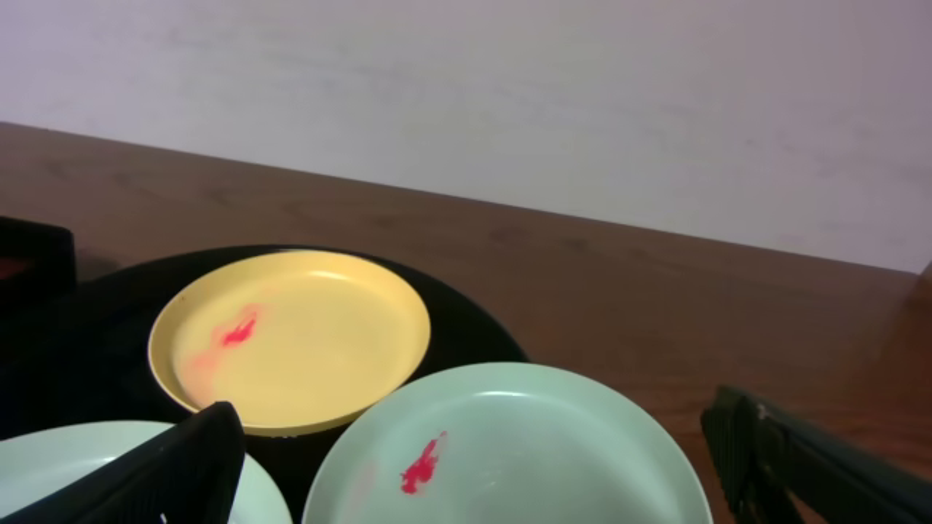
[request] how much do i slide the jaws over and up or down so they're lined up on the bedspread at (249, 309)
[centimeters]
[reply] I can't find the bedspread in this picture.
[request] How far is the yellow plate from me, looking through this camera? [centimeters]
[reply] Roughly 34.3 cm.
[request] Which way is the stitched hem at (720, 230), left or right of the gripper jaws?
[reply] The camera can't see the stitched hem from here.
